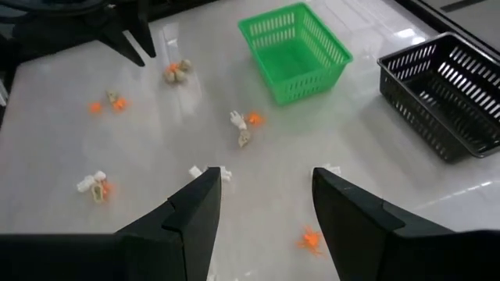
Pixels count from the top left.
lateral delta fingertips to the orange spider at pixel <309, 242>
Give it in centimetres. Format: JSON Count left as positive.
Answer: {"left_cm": -5}
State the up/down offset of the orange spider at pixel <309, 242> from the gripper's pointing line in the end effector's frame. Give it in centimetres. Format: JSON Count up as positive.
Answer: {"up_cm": -14}
